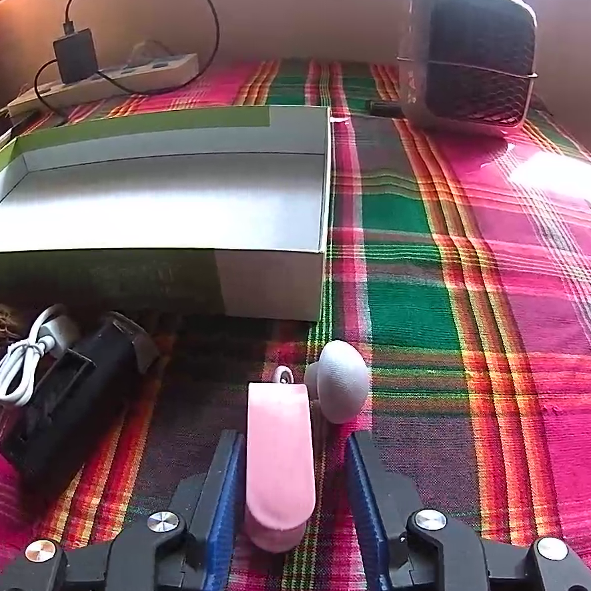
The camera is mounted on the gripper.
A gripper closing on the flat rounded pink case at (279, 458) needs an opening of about 2cm.
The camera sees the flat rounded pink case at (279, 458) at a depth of 11cm.
